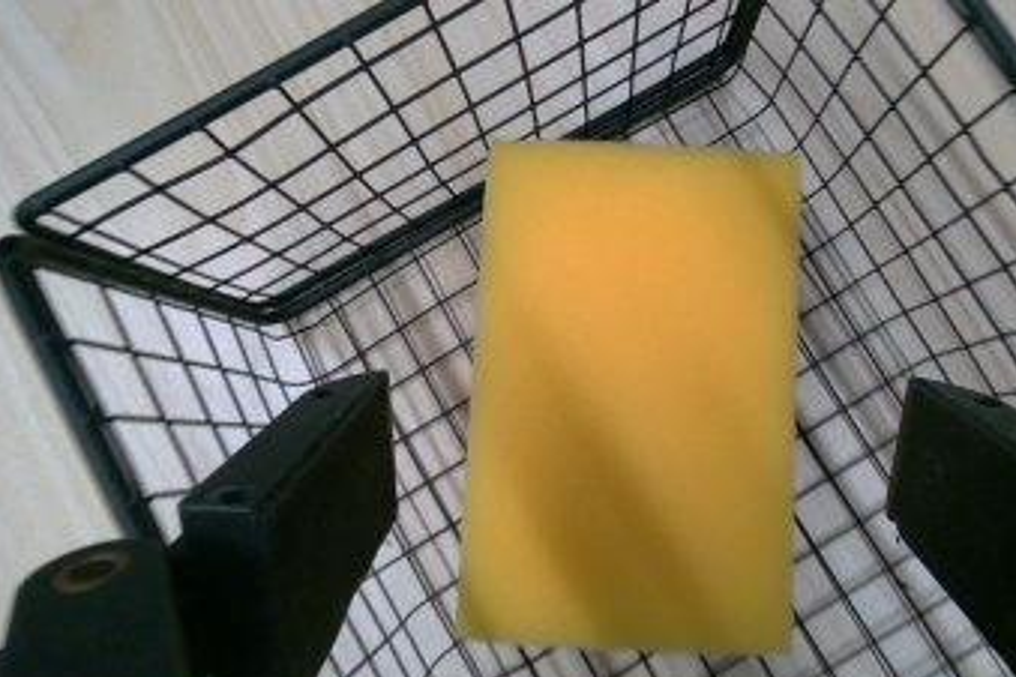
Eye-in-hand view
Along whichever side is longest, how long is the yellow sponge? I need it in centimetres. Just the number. 10
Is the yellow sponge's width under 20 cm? yes
